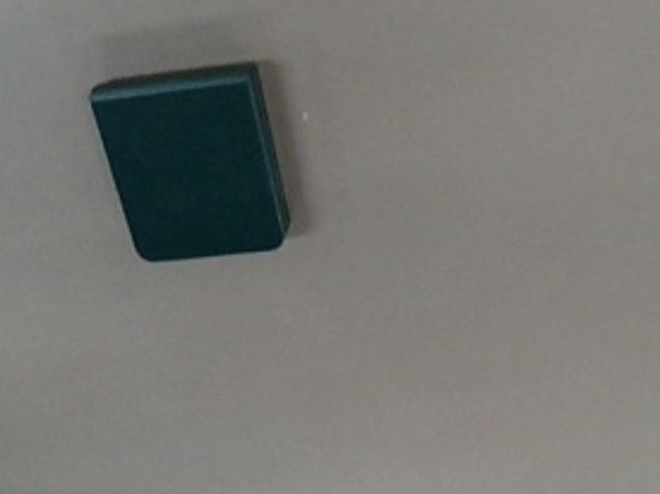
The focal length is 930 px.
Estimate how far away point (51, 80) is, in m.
0.406
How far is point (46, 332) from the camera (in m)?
0.468
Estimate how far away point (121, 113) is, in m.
0.392
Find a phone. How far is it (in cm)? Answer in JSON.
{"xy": [188, 166], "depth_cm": 40.1}
